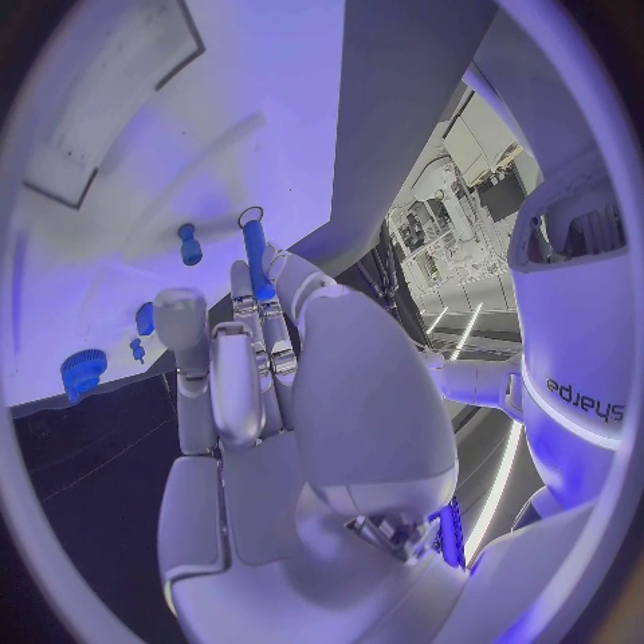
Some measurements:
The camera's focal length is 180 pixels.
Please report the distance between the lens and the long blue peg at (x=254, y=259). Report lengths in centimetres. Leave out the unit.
12.5

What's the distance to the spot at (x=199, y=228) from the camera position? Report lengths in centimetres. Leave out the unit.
10.4

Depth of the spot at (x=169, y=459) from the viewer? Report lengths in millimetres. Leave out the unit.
553

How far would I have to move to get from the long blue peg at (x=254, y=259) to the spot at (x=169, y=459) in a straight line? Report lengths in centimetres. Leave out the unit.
91.1

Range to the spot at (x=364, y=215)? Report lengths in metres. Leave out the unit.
0.292

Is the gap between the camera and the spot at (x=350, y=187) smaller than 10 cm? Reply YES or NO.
NO

